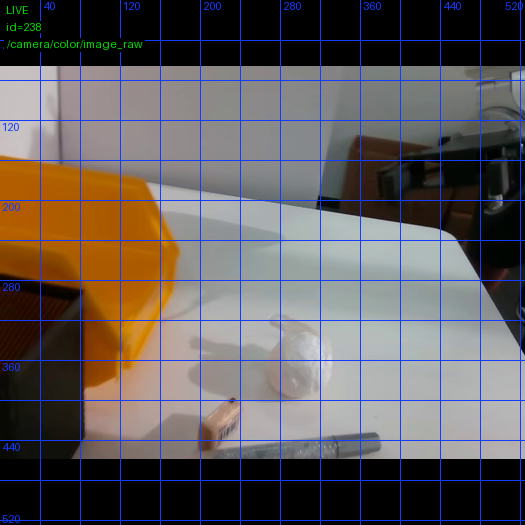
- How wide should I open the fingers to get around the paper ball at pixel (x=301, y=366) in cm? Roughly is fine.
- 5 centimetres.
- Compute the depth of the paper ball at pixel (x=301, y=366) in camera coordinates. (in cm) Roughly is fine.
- 36 centimetres.
